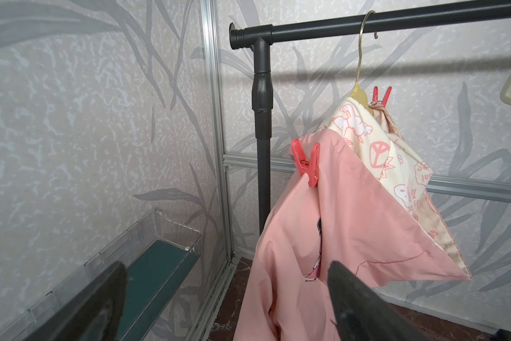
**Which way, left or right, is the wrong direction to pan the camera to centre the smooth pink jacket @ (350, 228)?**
left

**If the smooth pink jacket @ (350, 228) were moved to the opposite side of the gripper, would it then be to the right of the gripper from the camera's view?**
no

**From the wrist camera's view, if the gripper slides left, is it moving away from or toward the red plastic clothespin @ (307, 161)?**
away from

